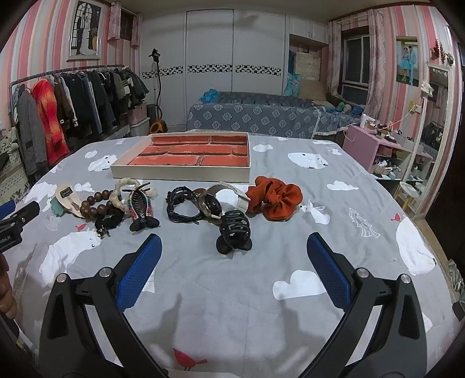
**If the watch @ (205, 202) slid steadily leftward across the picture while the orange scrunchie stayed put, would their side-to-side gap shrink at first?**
No.

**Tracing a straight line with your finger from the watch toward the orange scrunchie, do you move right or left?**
Right.

